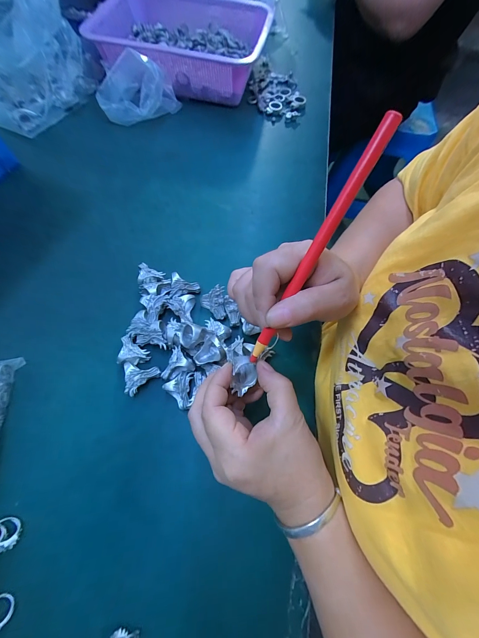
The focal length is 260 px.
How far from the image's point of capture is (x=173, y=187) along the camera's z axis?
1.365 feet

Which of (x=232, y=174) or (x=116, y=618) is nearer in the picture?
(x=116, y=618)

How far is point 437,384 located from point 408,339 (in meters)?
0.033

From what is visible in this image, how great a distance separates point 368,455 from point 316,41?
78.9cm

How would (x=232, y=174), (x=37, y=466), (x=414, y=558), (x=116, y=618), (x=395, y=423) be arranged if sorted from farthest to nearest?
(x=232, y=174), (x=37, y=466), (x=116, y=618), (x=395, y=423), (x=414, y=558)

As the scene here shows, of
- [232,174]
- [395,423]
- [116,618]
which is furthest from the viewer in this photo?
[232,174]

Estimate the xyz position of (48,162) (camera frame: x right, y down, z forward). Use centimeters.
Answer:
(-31.6, -25.9, 42.3)

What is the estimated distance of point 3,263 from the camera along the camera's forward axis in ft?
1.135

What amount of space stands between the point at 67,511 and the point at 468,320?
35.2cm

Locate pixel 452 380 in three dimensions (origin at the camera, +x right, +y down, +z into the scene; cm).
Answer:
(11.2, 3.2, 13.4)

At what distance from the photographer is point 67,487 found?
0.246 meters

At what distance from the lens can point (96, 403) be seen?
0.277 meters

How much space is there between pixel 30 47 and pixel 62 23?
0.076 metres

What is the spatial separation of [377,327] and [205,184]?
0.358m

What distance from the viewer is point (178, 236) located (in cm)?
37.4

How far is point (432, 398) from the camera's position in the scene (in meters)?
0.146

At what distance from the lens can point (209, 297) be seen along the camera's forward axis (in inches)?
12.01

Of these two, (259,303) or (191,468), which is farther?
(191,468)

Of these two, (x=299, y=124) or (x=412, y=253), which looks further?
(x=299, y=124)

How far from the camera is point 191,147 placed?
46.1cm

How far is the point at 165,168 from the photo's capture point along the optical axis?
43.9 cm

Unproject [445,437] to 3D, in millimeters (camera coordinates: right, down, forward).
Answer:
(107, 62, 134)

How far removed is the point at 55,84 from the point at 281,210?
472 millimetres
